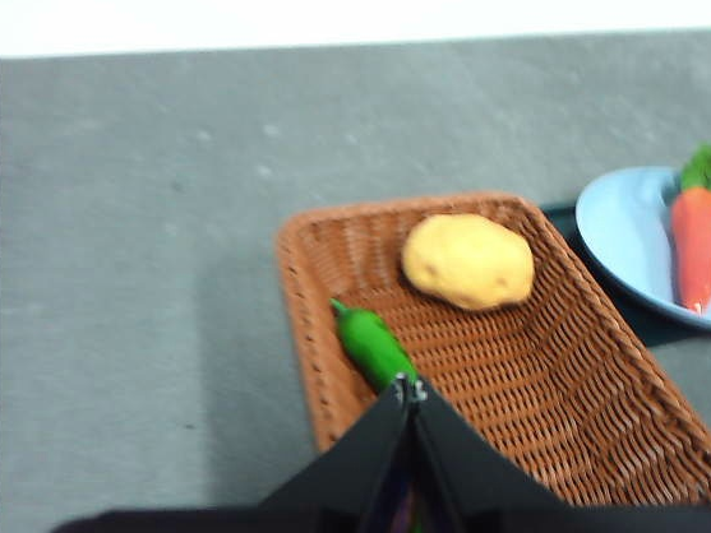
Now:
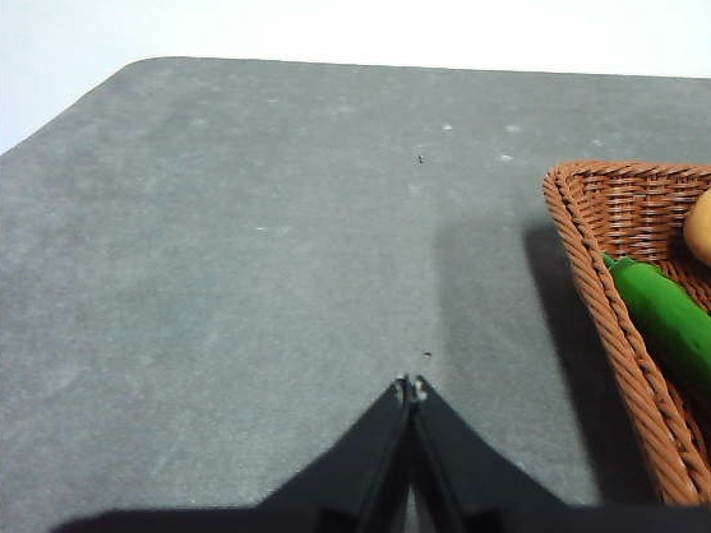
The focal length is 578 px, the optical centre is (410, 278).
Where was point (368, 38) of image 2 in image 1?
[105, 26]
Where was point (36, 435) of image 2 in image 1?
out of view
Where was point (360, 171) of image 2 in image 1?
[112, 213]
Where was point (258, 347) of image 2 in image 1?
[22, 459]
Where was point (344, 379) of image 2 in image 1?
[111, 474]
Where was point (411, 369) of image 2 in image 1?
[177, 447]
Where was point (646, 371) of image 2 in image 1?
hidden
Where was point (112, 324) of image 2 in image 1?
out of view
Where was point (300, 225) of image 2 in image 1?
[51, 298]
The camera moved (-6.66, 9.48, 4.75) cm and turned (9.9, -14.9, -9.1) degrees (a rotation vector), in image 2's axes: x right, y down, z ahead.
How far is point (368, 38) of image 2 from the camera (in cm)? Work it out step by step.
In image 1: (105, 26)
Lens distortion: small
Corrected for the turn = (105, 26) rotated by (-9.9, 14.9, 9.1) degrees = (318, 126)
Disparity in y = 126 - 38 = 88 px
Pixels from centre = 126 - 278 = -152 px
Depth = (focal length * move down - pixels from centre * move ahead) / disparity = (578 * 9.48 - (-152) * 4.75) / 88 = (5479.44 - (-722)) / 88 = 6201.44 / 88 = 70.5 cm
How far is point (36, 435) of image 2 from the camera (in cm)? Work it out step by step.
In image 1: out of view, so can't triangulate
Depth by eye ~ 25.3 cm
